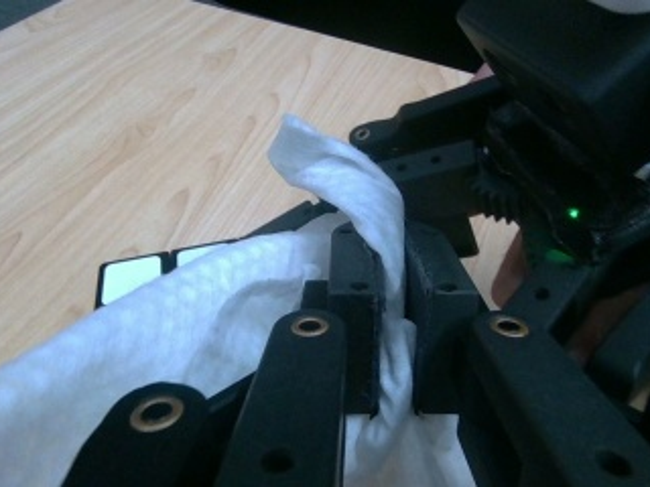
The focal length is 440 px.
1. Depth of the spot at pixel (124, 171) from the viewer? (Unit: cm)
Approximately 28.0 cm.
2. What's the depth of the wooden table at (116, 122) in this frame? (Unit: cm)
It's 31.0 cm away.
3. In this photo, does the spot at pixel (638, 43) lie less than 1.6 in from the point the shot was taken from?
No.
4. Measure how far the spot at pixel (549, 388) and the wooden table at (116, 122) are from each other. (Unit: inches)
Just about 12.8 in.
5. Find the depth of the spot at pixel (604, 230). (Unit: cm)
Depth: 8.5 cm.
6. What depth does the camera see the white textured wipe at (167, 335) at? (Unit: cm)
About 9.4 cm.
